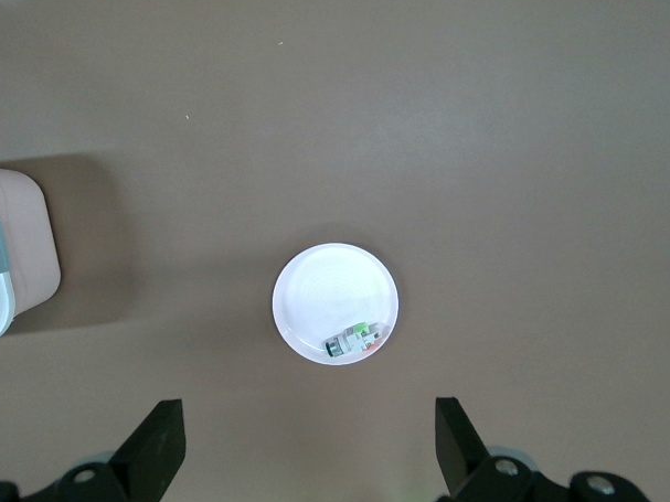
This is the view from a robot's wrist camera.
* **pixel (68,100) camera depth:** 60.6 cm
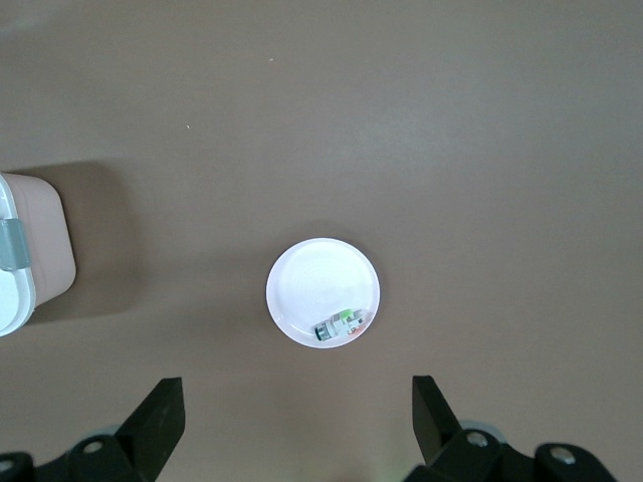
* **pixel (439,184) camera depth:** 61.8 cm
